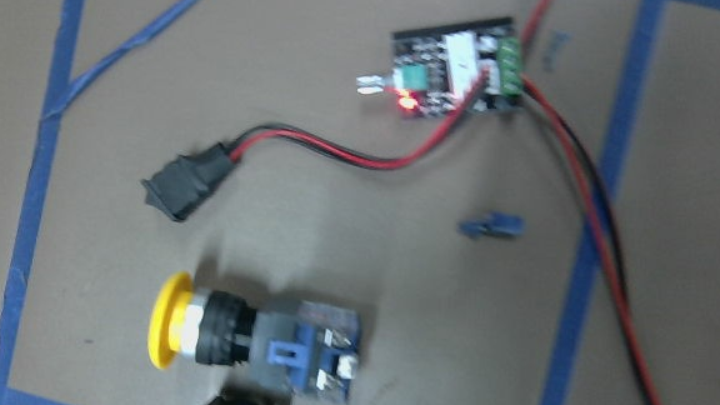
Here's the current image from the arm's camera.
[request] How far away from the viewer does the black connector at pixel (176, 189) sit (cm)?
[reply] 24.0 cm.
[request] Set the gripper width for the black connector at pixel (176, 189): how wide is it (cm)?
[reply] 2.0 cm.
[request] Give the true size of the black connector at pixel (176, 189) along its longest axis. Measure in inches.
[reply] 1.4 in.
